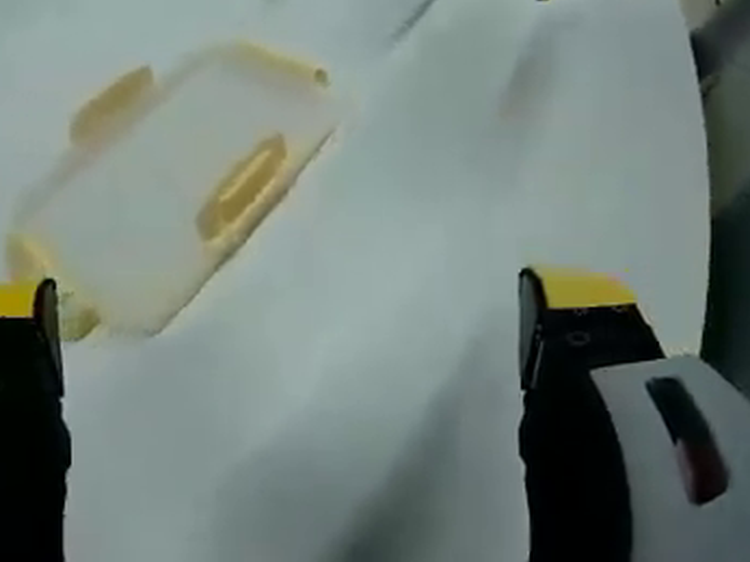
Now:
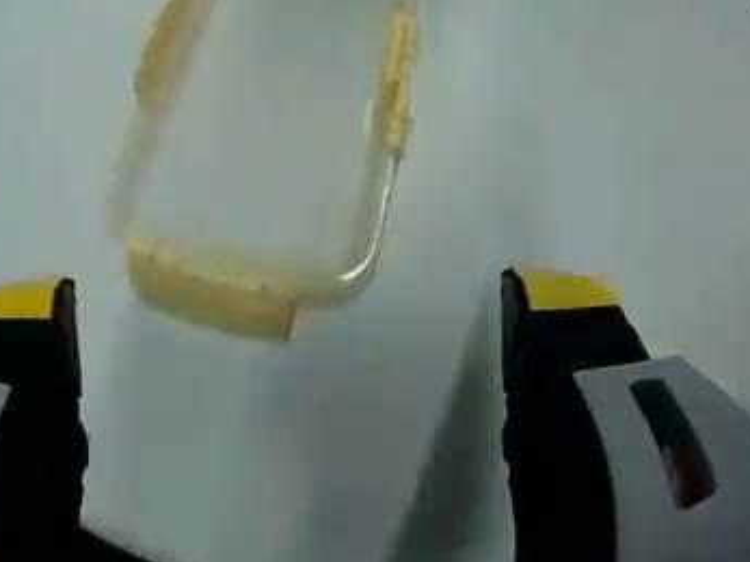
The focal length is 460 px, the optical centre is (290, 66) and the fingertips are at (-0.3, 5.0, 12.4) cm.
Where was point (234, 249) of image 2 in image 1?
[86, 280]
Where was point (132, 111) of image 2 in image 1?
[67, 145]
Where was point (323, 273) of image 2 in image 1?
[137, 323]
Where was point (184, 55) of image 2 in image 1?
[127, 123]
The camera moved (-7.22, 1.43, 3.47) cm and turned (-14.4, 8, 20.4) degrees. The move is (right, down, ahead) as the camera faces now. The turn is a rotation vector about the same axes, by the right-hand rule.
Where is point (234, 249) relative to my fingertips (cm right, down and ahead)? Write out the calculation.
Same point in image 1: (86, 280)
Lens distortion: too large to triangulate
Estimated depth ≈ 16.5 cm
Right of the camera ≈ -2.1 cm
Down from the camera ≈ 7.0 cm
Offset = (right, down, depth) − fingertips = (-2.1, 7.0, 16.5) − (-0.3, 5.0, 12.4) = (-1.8, 2.0, 4.1) cm
Would closing now pinch that exact spot? no
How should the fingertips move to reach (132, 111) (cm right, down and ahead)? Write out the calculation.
Same point in image 1: (67, 145)
Lens distortion: too large to triangulate
Estimated depth ≈ 20.8 cm
Right of the camera ≈ -7.4 cm
Down from the camera ≈ 2.1 cm
Offset = (right, down, depth) − fingertips = (-7.4, 2.1, 20.8) − (-0.3, 5.0, 12.4) = (-7.1, -2.9, 8.4) cm
Would closing now pinch that exact spot? no
